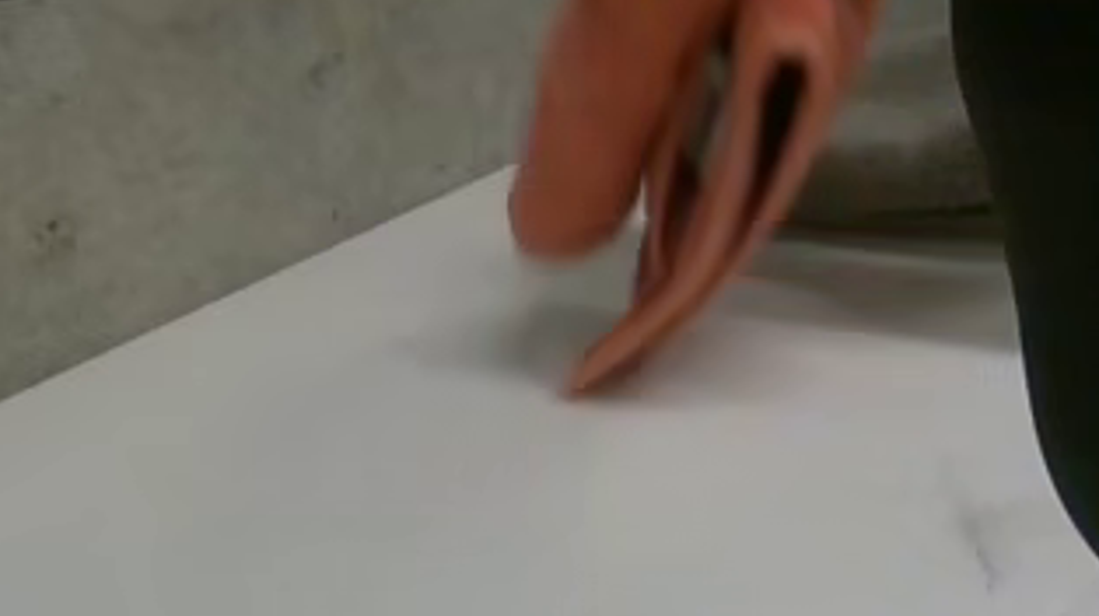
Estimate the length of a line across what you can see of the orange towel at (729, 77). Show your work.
Actual span ≈ 10.9 cm
Edge pixels: (559, 30), (835, 107)
Apparent span = √((835 − 559)² + (107 − 30)²) = 287 px
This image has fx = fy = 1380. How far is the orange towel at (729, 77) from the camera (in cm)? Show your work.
Depth = focal length × actual span / apparent span = 1380 × 10.9 / 287 = 52.4 cm
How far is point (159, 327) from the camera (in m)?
0.802
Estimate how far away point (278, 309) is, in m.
0.780
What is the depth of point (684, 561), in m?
0.444
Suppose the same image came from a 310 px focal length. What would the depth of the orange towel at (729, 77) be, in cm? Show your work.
Depth = focal length × actual span / apparent span = 310 × 10.9 / 287 = 11.8 cm
